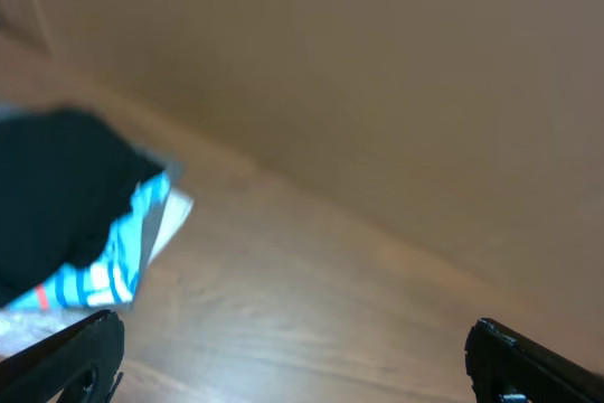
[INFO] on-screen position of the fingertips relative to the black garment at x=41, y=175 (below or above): below
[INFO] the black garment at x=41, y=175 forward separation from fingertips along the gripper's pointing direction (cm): 29.4
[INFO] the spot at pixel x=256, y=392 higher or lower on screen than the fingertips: lower
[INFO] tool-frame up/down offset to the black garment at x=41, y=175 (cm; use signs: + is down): 7.3
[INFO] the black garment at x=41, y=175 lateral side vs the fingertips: left
